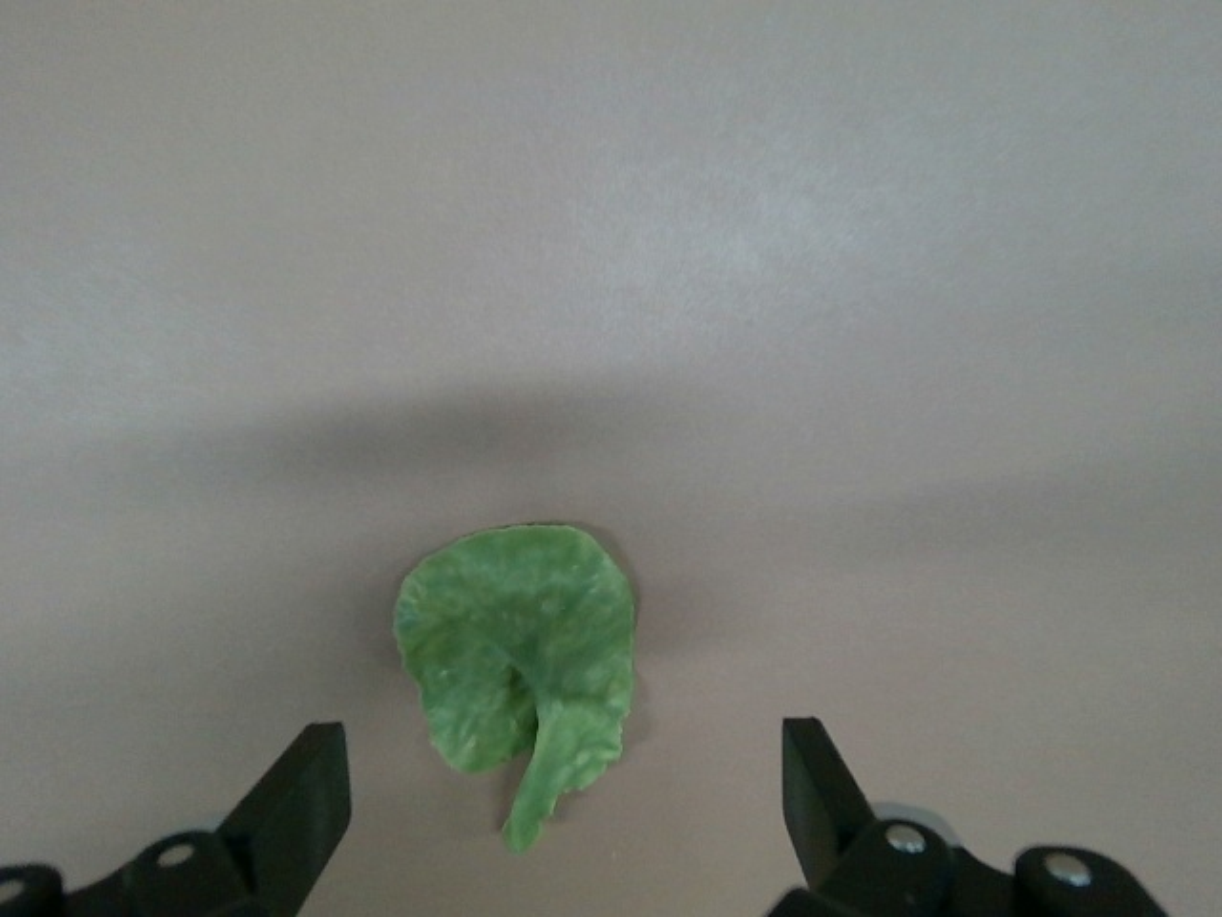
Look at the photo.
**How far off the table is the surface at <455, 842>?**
roughly 0.0 inches

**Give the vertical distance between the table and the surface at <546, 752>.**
roughly 0.7 inches

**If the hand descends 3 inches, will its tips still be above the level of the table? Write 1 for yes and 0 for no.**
1

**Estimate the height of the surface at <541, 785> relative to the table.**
roughly 0.7 inches

